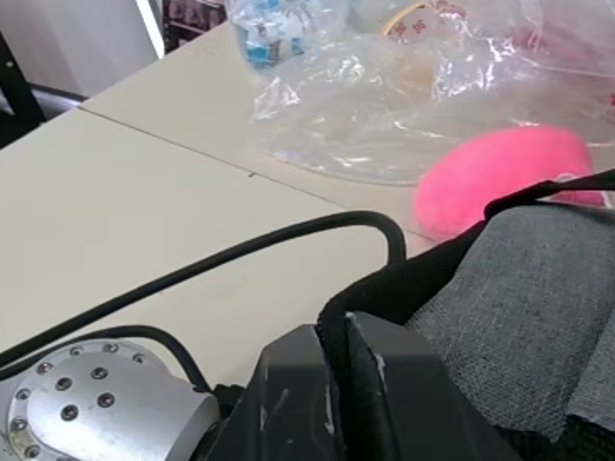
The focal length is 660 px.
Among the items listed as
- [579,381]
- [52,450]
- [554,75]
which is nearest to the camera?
[579,381]

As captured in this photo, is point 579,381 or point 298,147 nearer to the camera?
point 579,381

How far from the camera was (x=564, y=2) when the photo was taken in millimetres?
432

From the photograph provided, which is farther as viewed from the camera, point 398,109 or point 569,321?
point 398,109

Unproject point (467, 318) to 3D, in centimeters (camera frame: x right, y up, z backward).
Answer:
(2.8, -1.5, -11.5)

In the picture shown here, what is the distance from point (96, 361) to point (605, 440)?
0.547 ft

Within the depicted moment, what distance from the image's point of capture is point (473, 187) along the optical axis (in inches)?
14.84

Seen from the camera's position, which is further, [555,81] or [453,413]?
[555,81]

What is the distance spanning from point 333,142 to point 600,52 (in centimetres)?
18.5

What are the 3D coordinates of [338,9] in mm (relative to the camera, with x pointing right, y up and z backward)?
(29, 213, -662)

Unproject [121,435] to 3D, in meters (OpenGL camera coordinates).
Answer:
(-0.057, -0.063, -0.195)

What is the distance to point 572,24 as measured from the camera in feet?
1.411

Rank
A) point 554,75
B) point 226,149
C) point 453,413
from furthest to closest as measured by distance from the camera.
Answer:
point 226,149 > point 554,75 > point 453,413

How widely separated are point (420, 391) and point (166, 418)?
0.147 m

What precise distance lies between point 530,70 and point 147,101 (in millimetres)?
390

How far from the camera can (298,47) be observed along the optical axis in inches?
26.00

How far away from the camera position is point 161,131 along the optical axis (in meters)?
0.614

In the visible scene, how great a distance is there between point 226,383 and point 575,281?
248 mm

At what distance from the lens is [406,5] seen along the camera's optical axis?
2.041 feet

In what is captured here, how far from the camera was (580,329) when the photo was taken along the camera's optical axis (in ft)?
0.368

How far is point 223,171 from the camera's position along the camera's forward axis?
1.733ft

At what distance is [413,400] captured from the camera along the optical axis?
6.9 cm

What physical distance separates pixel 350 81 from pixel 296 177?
9.2 centimetres
